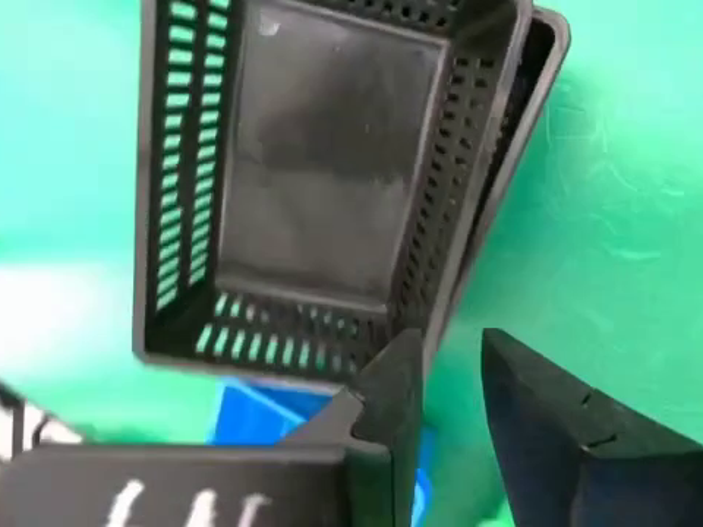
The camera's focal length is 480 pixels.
1. Sliding the camera sideways to get the blue basket at pixel 245,404 out of the shot quickest, which way should it move, left or right?
A) right
B) left
A
2. If the robot grabbed at the view's centre and missed the blue basket at pixel 245,404, which way should the next attempt move, left or right?
A) right
B) left
B
